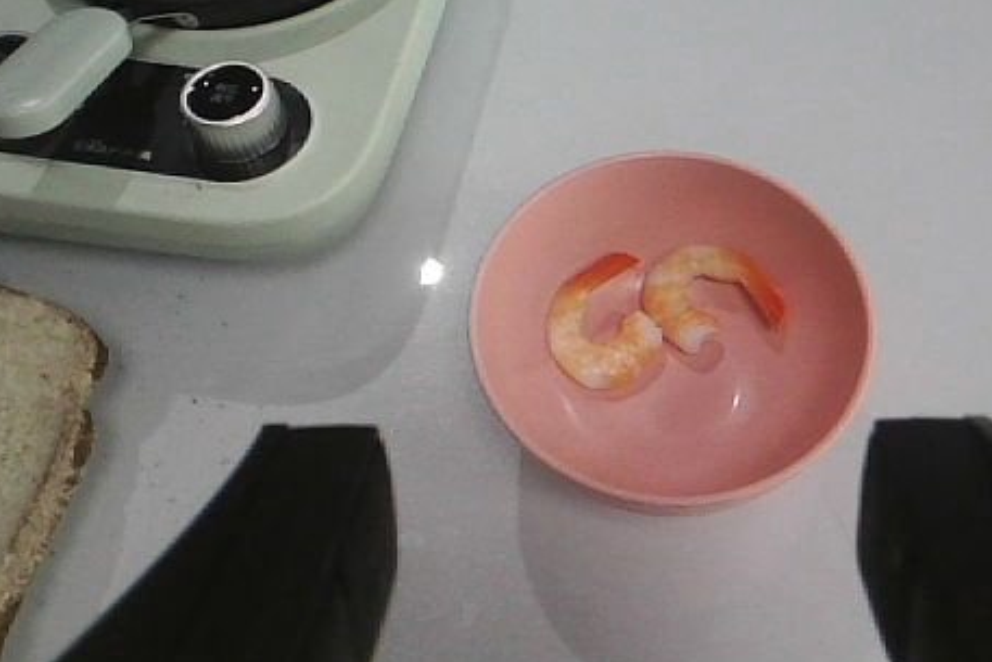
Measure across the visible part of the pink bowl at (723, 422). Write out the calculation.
Real size ≈ 13.2 cm
Edges: (472, 331), (871, 331)
Apparent size = 871 - 472 = 399 px
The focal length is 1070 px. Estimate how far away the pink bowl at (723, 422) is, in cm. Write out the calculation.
Depth = focal length * real size / apparent size = 1070 * 13.2 / 399 = 35.4 cm
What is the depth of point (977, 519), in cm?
9.7
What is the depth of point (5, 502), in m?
0.342
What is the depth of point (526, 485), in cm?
38.3
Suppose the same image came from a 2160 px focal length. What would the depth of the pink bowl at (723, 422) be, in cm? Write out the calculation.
Depth = focal length * real size / apparent size = 2160 * 13.2 / 399 = 71.5 cm
